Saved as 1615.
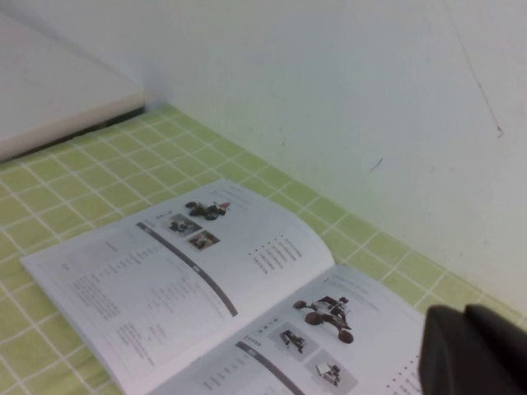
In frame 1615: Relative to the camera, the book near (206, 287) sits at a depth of 50.3 centimetres.
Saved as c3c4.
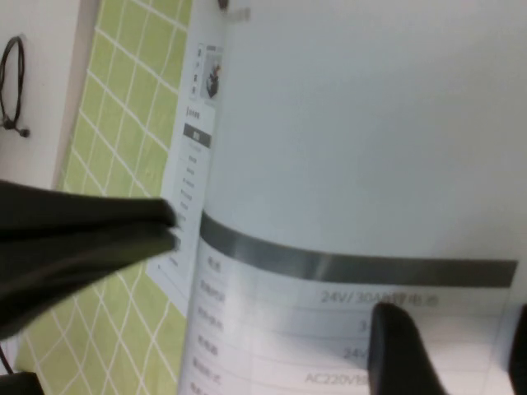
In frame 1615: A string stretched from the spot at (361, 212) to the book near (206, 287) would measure 24.9 centimetres.
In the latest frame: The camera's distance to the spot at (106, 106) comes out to 41.2 centimetres.
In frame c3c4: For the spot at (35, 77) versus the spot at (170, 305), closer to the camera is the spot at (170, 305).
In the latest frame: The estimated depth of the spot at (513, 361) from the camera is 11.6 centimetres.
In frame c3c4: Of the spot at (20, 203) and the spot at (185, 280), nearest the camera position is the spot at (20, 203).
